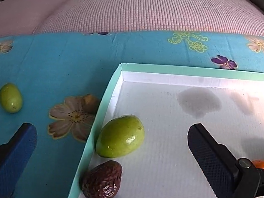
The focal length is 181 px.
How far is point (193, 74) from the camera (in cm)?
22.6
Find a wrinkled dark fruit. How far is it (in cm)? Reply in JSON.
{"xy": [102, 180], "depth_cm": 13.4}
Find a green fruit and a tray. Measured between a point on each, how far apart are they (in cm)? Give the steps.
Green fruit: pixel (120, 136), depth ≈ 16.3 cm
Tray: pixel (200, 75), depth ≈ 22.5 cm
Difference in the image plane ≈ 12.6 cm
Depth difference = 22.5 - 16.3 = 6.2 cm
Total distance = √(difference in the image plane² + depth difference²) = √(12.6² + 6.2²) = 14.0 cm
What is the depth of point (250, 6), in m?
0.422
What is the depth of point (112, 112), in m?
0.221
